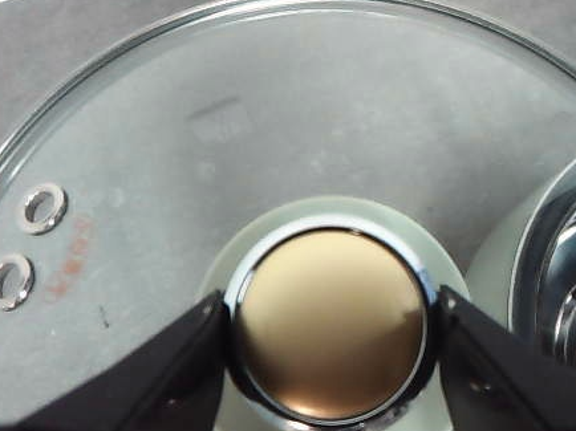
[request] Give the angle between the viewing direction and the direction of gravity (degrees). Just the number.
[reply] 20
